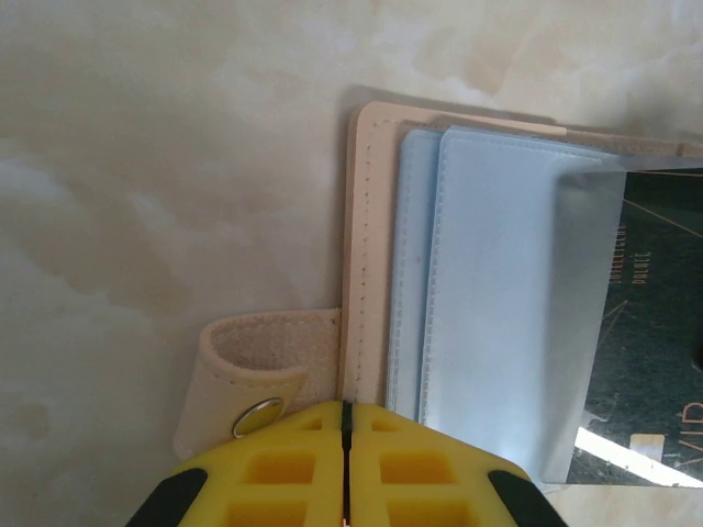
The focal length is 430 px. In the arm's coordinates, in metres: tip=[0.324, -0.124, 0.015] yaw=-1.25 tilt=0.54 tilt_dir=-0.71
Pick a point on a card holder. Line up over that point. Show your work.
Card holder: at (366, 253)
Where the gripper would land: (340, 416)
Error right in the picture ≈ 0.004 m
Error up in the picture ≈ 0.038 m
Picture right, in the arm's axes = (cos(yaw), sin(yaw)) = (cos(-1.25), sin(-1.25)) = (0.315, -0.949)
Picture up, in the arm's axes = (-sin(yaw), cos(yaw)) = (0.949, 0.315)
Move = error right × picture right + error up × picture up = 0.004 × (0.315, -0.949) + 0.038 × (0.949, 0.315) = (0.037, 0.008) m
Target = tip + move = (0.324, -0.124) + (0.037, 0.008) = (0.361, -0.116) m
Distance to move = √(0.037² + 0.008²) = 0.038 m
Lined up to begin with (within 0.02 m)? 0.038 ≥ 0.02, so no
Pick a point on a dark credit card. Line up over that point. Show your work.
Dark credit card: at (654, 318)
Where the gripper would land: (340, 416)
Error right in the picture ≈ 0.076 m
Error up in the picture ≈ 0.019 m
Picture right, in the arm's axes = (cos(yaw), sin(yaw)) = (cos(-1.25), sin(-1.25)) = (0.315, -0.949)
Picture up, in the arm's axes = (-sin(yaw), cos(yaw)) = (0.949, 0.315)
Move = error right × picture right + error up × picture up = 0.076 × (0.315, -0.949) + 0.019 × (0.949, 0.315) = (0.042, -0.066) m
Target = tip + move = (0.324, -0.124) + (0.042, -0.066) = (0.366, -0.190) m
Distance to move = √(0.042² + (-0.066)²) = 0.078 m
Lined up to begin with (within 0.02 m)? 0.078 ≥ 0.02, so no
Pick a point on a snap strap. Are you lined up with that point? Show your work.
Snap strap: at (258, 379)
Where the gripper would land: (340, 416)
Error right in the picture ≈ -0.021 m
Error up in the picture ≈ 0.017 m
Picture right, in the arm's axes = (cos(yaw), sin(yaw)) = (cos(-1.25), sin(-1.25)) = (0.315, -0.949)
Picture up, in the arm's axes = (-sin(yaw), cos(yaw)) = (0.949, 0.315)
Move = error right × picture right + error up × picture up = -0.021 × (0.315, -0.949) + 0.017 × (0.949, 0.315) = (0.010, 0.025) m
Target = tip + move = (0.324, -0.124) + (0.010, 0.025) = (0.334, -0.099) m
Distance to move = √(0.010² + 0.025²) = 0.027 m
Lined up (within 0.02 m)? 0.027 ≥ 0.02, so no
